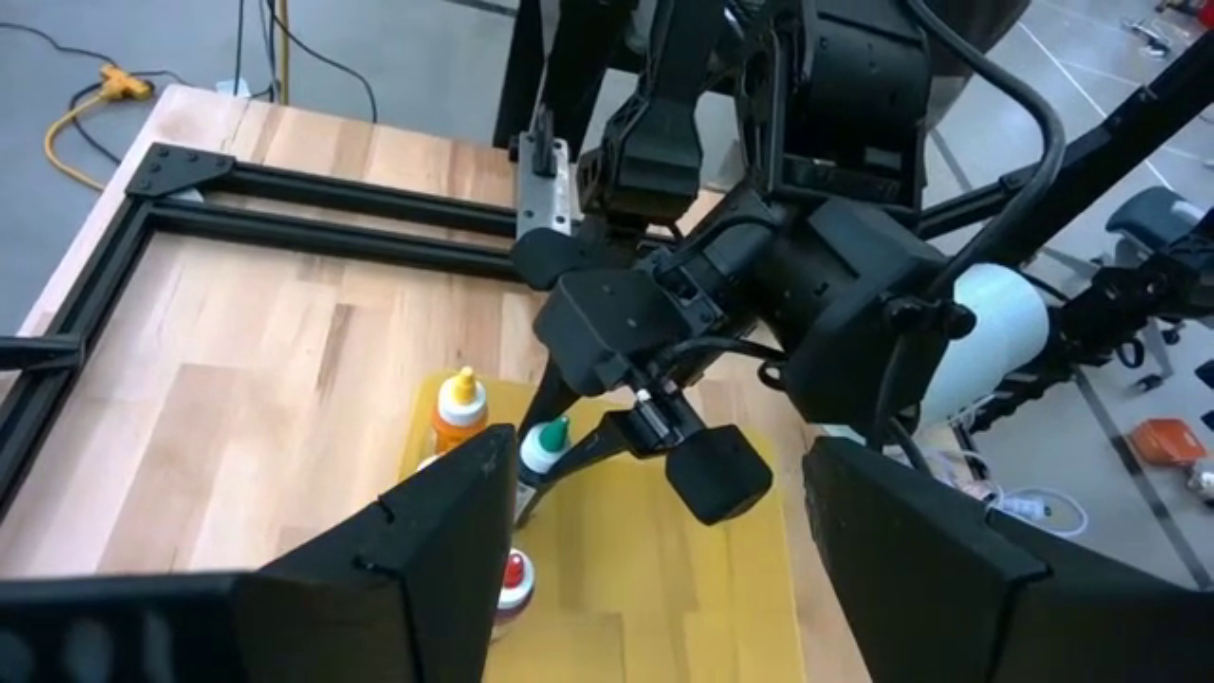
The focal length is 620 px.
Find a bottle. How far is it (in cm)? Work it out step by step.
Position in the image: (461, 408)
Opposite edges: (435, 409), (486, 412)
Size in pixels = √((486 − 435)² + (412 − 409)²) = 51 px
Real size ≈ 2.9 cm
Distance from the camera = focal length × real size ÷ size in pixels = 620 × 2.9 ÷ 51 = 35.3 cm
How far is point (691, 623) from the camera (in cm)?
42.2
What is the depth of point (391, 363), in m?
0.469
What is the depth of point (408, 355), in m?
0.478
